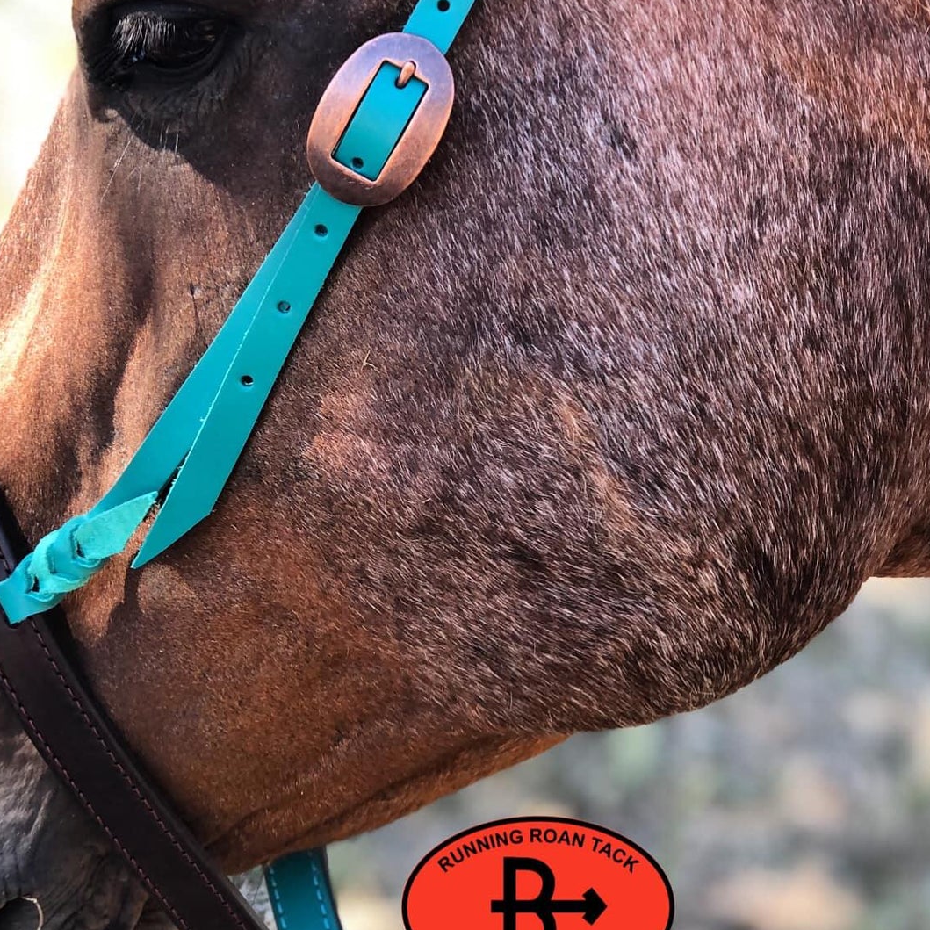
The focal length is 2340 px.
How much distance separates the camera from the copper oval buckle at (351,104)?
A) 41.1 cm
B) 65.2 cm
B
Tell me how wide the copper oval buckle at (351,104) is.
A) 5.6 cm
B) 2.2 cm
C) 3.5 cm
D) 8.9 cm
C
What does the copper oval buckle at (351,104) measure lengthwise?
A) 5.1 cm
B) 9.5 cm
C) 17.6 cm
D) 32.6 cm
A
